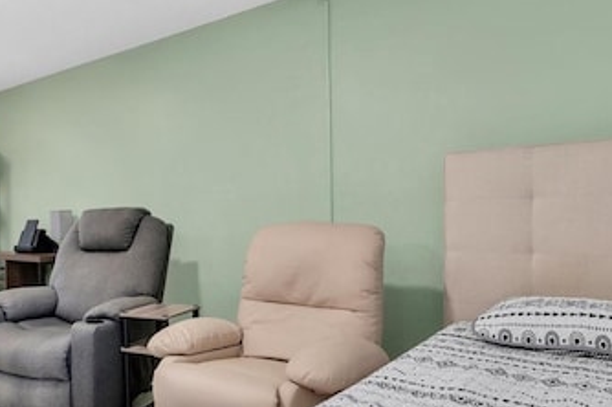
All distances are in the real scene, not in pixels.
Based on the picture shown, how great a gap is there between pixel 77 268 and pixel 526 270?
2518mm

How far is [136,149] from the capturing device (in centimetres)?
399

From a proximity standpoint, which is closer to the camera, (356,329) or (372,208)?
(356,329)

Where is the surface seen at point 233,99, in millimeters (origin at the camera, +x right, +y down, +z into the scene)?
(-504, -694, 3508)

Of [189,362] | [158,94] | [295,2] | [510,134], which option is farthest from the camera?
[158,94]

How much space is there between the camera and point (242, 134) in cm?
347

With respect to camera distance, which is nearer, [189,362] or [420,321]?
[189,362]

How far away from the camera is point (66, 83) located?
177 inches

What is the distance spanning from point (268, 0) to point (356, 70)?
0.80 m

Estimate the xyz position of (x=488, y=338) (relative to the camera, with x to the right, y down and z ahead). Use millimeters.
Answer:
(632, 487, 2034)

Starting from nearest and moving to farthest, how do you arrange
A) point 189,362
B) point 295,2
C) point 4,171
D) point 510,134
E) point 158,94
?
point 189,362 → point 510,134 → point 295,2 → point 158,94 → point 4,171

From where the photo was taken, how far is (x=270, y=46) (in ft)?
11.0

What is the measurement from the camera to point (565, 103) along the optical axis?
8.42 ft

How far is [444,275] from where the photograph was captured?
2617 mm

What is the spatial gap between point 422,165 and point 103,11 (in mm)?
2249

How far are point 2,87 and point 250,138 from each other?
3219mm

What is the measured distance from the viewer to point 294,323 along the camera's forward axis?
8.04 feet

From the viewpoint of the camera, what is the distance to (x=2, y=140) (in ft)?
16.6

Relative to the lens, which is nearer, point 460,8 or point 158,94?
point 460,8

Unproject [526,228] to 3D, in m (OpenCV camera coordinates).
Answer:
(0.91, 0.11, 2.43)

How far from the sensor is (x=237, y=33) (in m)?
3.50

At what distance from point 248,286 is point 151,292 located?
0.80 metres

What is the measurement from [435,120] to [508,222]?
67 cm
